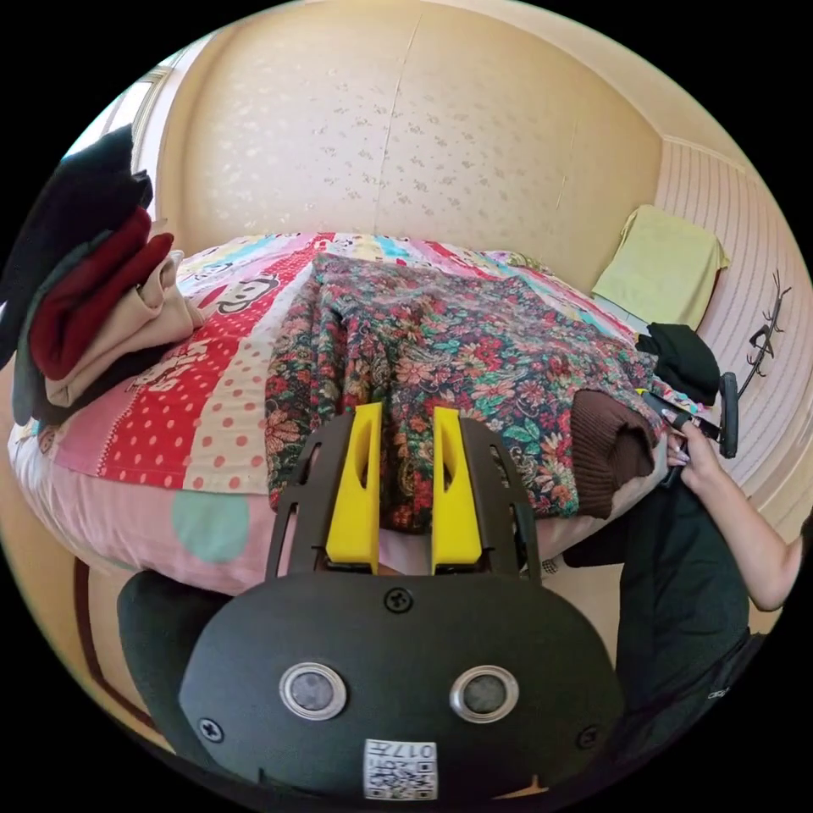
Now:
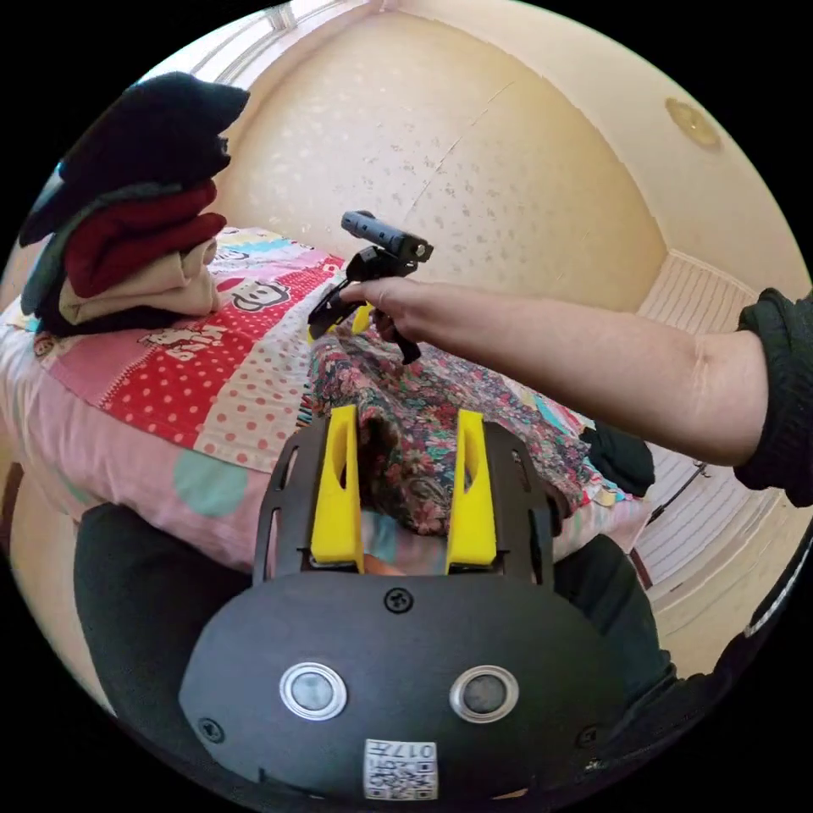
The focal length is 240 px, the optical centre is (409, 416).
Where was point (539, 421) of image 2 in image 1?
[595, 336]
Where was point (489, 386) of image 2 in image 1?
[528, 309]
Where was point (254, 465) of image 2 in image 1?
[250, 488]
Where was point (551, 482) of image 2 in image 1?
[631, 407]
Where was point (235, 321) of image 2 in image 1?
[221, 327]
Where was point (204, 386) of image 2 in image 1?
[186, 411]
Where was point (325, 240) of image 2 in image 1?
[309, 220]
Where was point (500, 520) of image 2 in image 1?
on the gripper
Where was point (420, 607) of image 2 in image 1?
on the gripper
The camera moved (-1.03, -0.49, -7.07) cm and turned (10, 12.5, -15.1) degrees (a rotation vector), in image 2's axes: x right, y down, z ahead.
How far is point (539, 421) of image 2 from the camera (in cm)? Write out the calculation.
Same point in image 1: (595, 336)
Lens distortion: too large to triangulate
Estimated depth ≈ 51.5 cm
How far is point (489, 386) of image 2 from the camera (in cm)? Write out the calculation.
Same point in image 1: (528, 309)
Lens distortion: too large to triangulate
Estimated depth ≈ 59.8 cm
